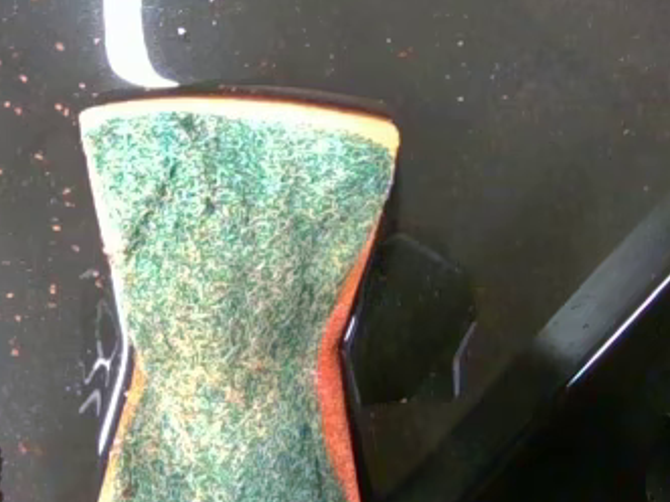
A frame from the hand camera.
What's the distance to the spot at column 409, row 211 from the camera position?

14.0 cm

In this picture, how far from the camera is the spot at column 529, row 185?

14.2 cm

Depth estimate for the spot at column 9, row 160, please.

13.1 cm

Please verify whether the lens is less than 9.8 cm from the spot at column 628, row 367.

No

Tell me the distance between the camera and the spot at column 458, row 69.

13.6 cm

